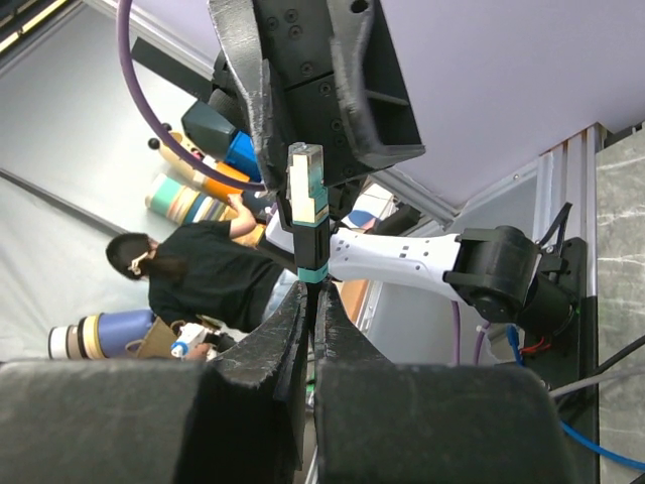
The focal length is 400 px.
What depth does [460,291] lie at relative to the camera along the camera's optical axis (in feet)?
1.35

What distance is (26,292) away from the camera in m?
2.44

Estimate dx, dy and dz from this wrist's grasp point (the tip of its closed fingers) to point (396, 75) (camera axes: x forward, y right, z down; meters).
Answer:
(0.029, 0.035, -0.093)

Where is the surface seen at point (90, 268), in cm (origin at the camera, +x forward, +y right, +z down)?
(256.3, -156.1, 18.9)

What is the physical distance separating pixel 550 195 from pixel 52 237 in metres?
2.89

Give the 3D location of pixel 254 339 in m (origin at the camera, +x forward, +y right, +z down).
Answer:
(0.090, -0.017, 0.023)

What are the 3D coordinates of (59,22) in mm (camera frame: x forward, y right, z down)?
(2872, -1975, -1587)

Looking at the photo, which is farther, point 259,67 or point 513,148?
point 513,148

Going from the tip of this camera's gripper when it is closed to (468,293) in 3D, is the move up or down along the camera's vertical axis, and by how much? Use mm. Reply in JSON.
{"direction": "down", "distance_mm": 37}

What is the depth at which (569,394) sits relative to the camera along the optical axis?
39.1cm

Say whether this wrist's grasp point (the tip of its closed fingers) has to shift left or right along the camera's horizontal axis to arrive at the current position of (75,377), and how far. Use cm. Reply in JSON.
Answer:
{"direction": "left", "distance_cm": 1.6}

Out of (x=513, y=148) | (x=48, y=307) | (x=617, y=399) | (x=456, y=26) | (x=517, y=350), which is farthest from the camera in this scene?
(x=48, y=307)

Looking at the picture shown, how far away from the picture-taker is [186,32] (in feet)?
2.21

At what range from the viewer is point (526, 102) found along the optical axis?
56.8cm

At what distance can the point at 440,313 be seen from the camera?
670mm

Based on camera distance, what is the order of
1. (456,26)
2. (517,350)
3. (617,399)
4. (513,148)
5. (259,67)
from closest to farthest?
1. (259,67)
2. (617,399)
3. (517,350)
4. (456,26)
5. (513,148)

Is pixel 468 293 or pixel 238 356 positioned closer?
pixel 238 356

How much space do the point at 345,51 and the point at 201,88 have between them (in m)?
0.71

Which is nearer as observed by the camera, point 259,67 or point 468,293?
point 259,67

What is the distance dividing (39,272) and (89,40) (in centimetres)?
172.2

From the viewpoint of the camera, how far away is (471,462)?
2.9 centimetres

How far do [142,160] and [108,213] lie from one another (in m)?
0.44

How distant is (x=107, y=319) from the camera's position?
237.7 centimetres

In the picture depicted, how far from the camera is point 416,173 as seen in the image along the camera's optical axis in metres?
0.77

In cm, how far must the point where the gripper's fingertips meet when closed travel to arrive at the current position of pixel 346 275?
39.7

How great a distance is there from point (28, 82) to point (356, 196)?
334.9 centimetres

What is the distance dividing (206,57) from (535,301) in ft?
2.12
